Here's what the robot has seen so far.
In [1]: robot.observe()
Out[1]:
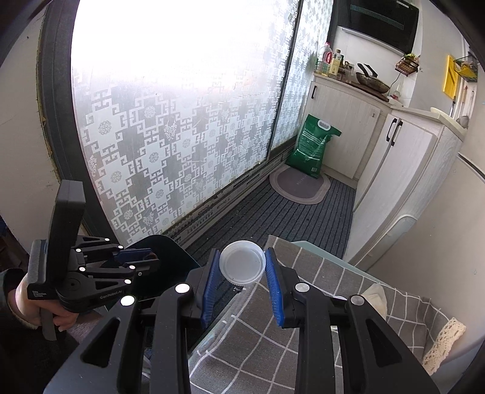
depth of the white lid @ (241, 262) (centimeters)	12
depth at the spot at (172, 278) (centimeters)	51
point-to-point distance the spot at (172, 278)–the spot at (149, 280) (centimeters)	7
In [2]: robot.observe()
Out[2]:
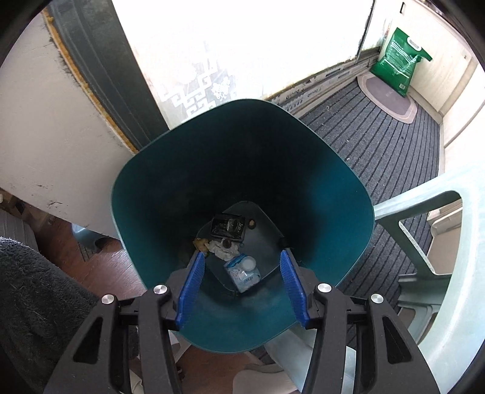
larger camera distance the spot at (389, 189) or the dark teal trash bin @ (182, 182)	spot at (389, 189)
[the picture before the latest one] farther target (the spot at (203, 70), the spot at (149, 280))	spot at (149, 280)
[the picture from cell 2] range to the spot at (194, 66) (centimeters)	21
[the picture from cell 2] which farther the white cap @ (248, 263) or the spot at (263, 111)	white cap @ (248, 263)
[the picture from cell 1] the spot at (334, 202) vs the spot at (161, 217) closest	spot at (161, 217)
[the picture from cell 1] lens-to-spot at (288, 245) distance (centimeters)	21
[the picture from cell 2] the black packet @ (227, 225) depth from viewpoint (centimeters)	40
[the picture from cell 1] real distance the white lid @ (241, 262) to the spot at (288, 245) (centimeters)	11
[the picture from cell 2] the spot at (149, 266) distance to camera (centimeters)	16
